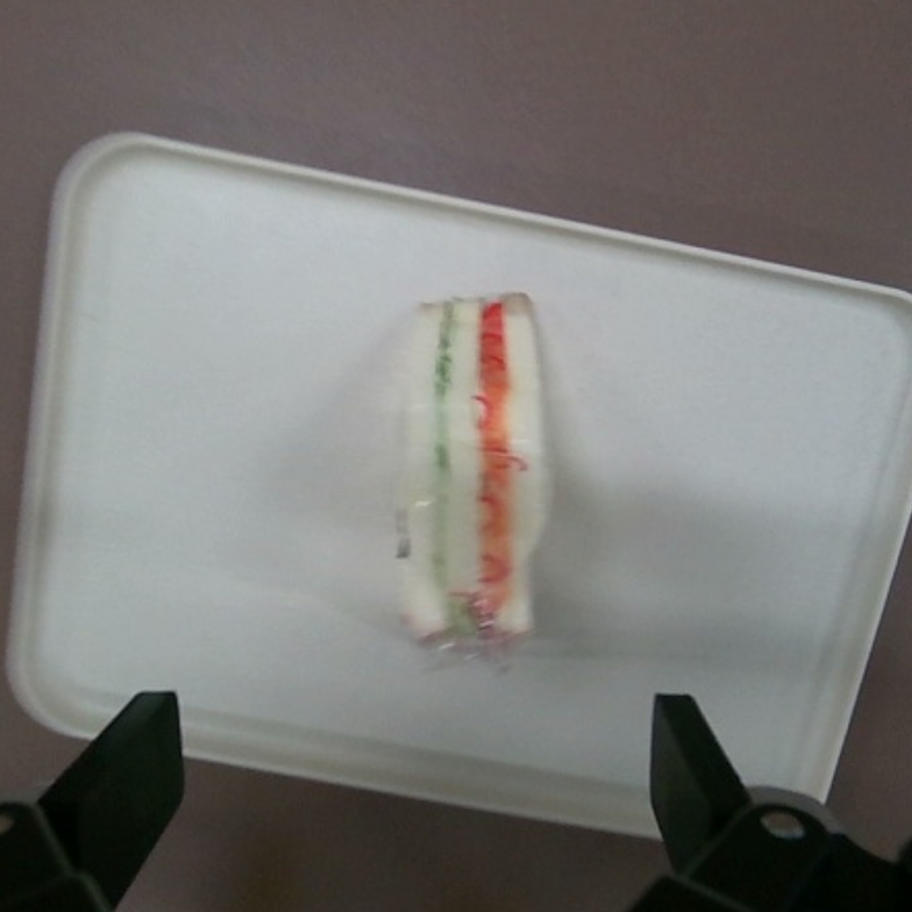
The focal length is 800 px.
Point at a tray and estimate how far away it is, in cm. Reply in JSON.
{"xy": [209, 459], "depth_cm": 35.1}
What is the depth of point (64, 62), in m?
0.33
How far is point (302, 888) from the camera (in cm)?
38.8
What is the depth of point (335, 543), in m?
0.36
